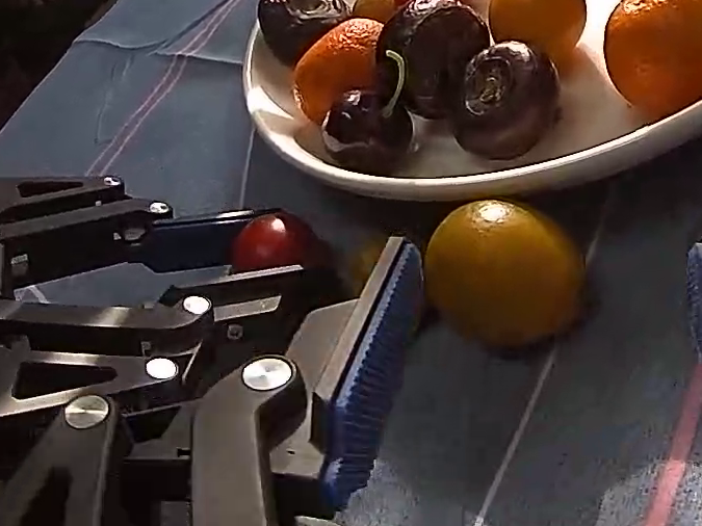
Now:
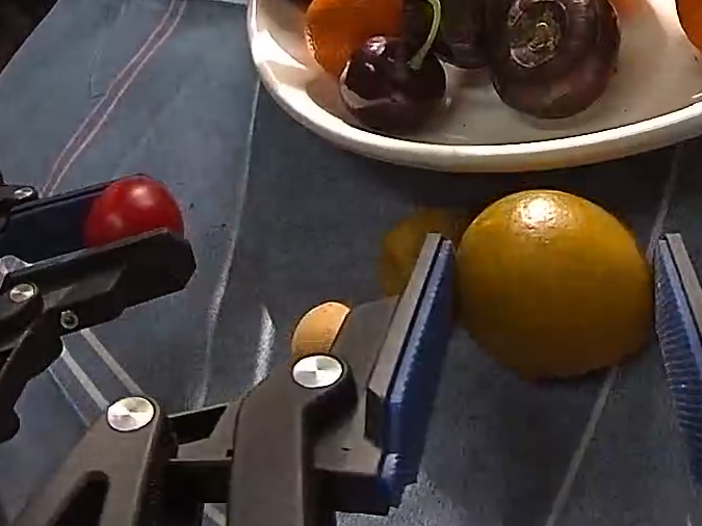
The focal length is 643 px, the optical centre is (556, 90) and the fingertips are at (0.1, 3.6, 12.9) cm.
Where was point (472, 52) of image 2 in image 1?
[435, 103]
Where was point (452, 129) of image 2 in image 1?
[418, 169]
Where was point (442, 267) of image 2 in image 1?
[400, 271]
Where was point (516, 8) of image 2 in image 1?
[471, 66]
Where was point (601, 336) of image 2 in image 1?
[541, 325]
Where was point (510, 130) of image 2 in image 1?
[465, 168]
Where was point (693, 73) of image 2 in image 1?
[626, 119]
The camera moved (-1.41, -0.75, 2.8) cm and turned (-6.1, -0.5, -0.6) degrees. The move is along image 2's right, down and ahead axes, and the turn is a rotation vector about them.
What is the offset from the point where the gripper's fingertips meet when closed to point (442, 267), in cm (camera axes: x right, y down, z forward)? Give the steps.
Match in image 1: (400, 271)
Lens distortion: small
With the camera's turn undone = (400, 271) rotated by (6.1, 0.5, 0.6) degrees = (408, 197)
Disparity in y = 197 - 267 = -70 px
Pixels from centre = 197 - 90 = 107 px
Depth = (focal length * move down - pixels from centre * move ahead) / disparity = (643 * (-0.75) - 107 * 2.8) / (-70) = (-482.25 - 299.6) / (-70) = -781.85 / (-70) = 11.2 cm
Right of the camera: about -2.1 cm
Down from the camera: about 3.2 cm
Offset = (right, down, depth) - fingertips = (-2.1, 3.2, 11.2) - (0.1, 3.6, 12.9) = (-2.2, -0.4, -1.7) cm
Between the fingers? maybe
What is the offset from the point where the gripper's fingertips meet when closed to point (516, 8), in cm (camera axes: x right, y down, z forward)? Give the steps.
Match in image 1: (471, 66)
Lens distortion: small
With the camera's turn undone = (471, 66) rotated by (6.1, 0.5, 0.6) degrees = (477, -4)
Disparity in x = 477 - 516 = -39 px
Pixels from centre = 477 - 556 = -79 px
Depth = (focal length * move right - pixels from centre * move ahead) / disparity = (643 * (-1.41) - (-79) * 2.8) / (-39) = (-906.63 - (-221.2)) / (-39) = -685.43 / (-39) = 17.6 cm
Right of the camera = (x - centre x) * depth / focal length = (516 - 556) * 17.6 / 643 = -1.1 cm
Down from the camera = (y - centre y) * depth / focal length = (8 - 90) * 17.6 / 643 = -2.2 cm
Offset = (right, down, depth) - fingertips = (-1.1, -2.2, 17.6) - (0.1, 3.6, 12.9) = (-1.2, -5.8, 4.7) cm
Between the fingers? no
